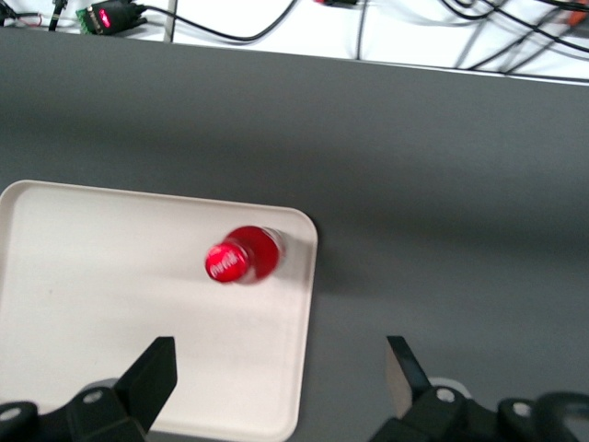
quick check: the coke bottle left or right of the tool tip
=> left
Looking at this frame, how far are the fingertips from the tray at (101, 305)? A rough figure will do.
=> 13 inches
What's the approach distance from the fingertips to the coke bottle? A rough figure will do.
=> 3 inches
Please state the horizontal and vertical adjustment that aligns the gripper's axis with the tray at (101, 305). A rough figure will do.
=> left 9 inches / down 3 inches
